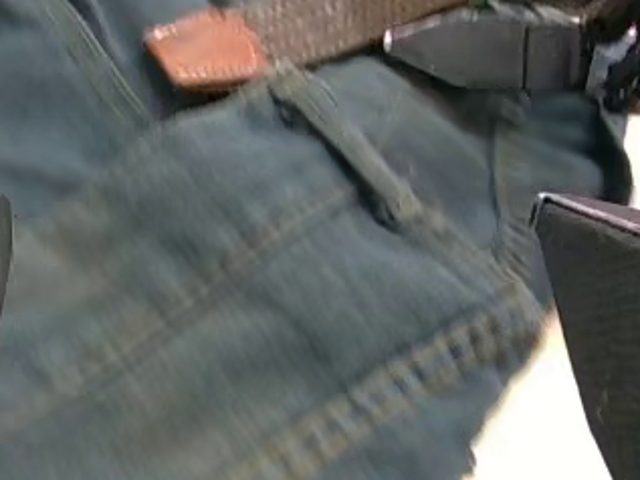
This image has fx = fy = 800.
How far off is the point at (253, 442) from whoever took this picture? (in cm) Roughly is fine. Digits only.
21

am i right that the point at (71, 347) is further from camera than the point at (483, 303)
No

Is the distance from the camera to the point at (93, 376) smaller than the distance from the camera to the point at (330, 230)?
Yes

Work out how far the point at (146, 238) is from the camera's viewpoint. (in cm) Roughly is fine. Digits only.
23

